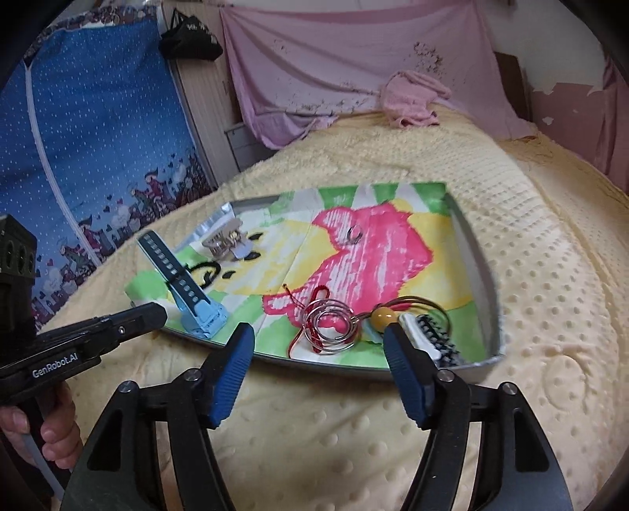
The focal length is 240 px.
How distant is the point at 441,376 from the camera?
0.233 feet

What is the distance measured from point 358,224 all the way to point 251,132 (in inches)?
49.23

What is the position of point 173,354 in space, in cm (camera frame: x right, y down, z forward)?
(-13.2, 8.3, 18.5)

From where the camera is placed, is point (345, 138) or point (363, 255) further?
point (345, 138)

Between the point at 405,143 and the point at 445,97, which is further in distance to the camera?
the point at 445,97

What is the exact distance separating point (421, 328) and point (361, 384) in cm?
6.1

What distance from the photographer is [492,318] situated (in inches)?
5.25

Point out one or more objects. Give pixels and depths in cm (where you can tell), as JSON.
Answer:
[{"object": "small silver ring", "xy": [354, 234]}, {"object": "blue patterned wardrobe", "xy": [98, 138]}, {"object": "yellow bead", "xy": [383, 315], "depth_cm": 16.4}, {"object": "black-and-white comb clip", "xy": [429, 338], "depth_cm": 15.1}, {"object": "red cord", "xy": [314, 335]}]

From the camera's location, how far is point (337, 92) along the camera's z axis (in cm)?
104.5

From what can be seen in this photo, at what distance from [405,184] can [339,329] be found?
21.9cm

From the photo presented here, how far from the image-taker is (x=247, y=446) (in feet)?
0.403

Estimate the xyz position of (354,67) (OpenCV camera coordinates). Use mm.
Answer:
(224, -1142, 1039)

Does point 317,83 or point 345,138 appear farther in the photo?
point 317,83

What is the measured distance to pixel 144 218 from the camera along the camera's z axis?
802 mm

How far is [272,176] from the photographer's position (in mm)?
481

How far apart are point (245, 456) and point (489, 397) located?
14.6 centimetres

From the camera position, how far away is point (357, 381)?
0.493ft

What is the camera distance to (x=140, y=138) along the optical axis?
2.353ft
